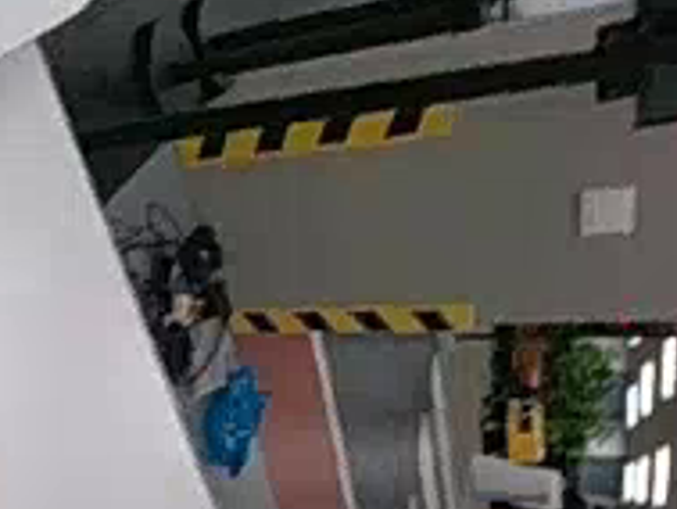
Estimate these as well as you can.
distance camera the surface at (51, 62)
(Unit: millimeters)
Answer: 1754 millimeters
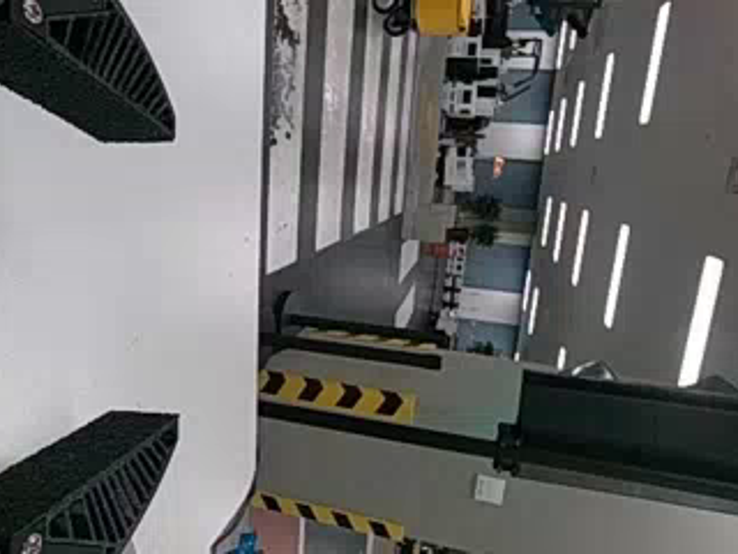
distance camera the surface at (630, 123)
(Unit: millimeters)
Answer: 6126 millimeters
